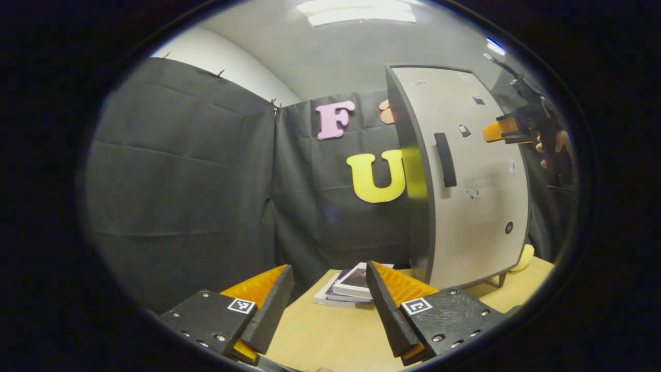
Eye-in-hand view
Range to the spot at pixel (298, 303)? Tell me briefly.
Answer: The depth is 52.9 cm.
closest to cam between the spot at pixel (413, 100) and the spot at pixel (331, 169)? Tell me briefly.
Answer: The spot at pixel (413, 100) is nearer.
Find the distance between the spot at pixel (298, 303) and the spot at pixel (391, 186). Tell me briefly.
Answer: It's about 84.3 cm.
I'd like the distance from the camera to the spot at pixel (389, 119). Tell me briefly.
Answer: I'd say 99.9 cm.
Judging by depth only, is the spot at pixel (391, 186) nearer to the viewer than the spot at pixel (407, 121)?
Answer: no
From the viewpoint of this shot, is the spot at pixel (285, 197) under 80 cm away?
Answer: no
